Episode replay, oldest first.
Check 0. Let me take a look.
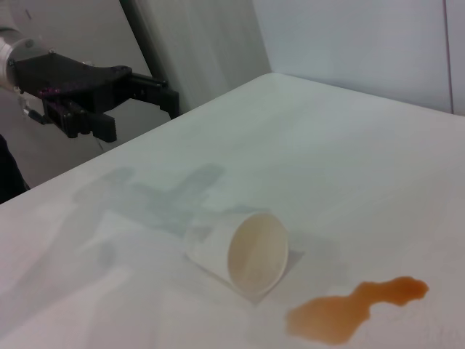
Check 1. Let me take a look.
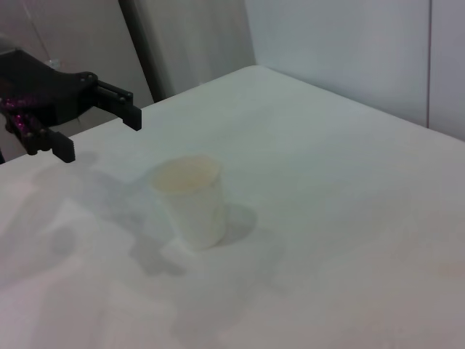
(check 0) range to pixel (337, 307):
368 mm
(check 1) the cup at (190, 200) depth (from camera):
425 mm
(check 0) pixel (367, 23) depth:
622 mm
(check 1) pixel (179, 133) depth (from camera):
722 mm
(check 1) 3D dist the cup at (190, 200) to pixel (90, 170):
309 mm
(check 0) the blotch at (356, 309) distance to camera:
361 mm
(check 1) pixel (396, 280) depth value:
386 mm
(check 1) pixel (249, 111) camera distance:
742 mm
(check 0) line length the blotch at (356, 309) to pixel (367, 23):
424 mm
